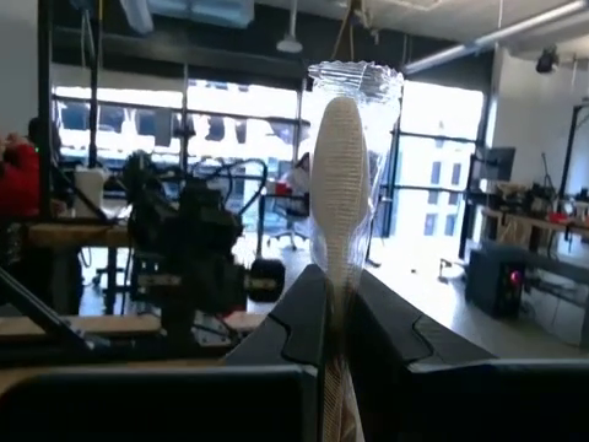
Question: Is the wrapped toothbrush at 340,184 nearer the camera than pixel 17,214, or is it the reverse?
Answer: The wrapped toothbrush at 340,184.

